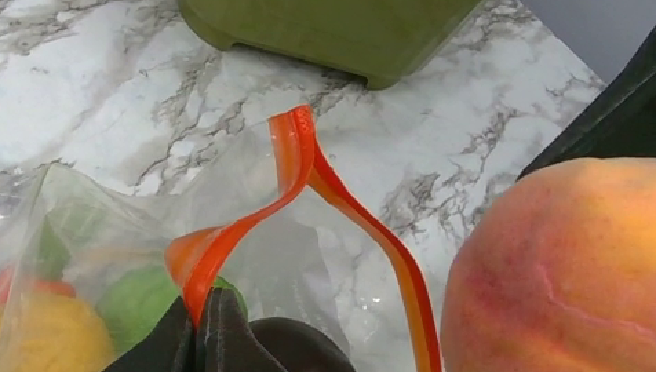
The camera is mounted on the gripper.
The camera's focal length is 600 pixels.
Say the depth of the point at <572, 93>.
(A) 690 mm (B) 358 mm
A

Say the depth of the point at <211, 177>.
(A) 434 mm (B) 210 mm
A

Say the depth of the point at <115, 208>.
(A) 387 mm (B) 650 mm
A

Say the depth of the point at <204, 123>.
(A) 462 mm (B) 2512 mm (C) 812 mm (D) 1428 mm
A

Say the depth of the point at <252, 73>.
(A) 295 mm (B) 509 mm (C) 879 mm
B

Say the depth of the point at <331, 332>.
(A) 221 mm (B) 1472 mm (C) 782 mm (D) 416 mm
D

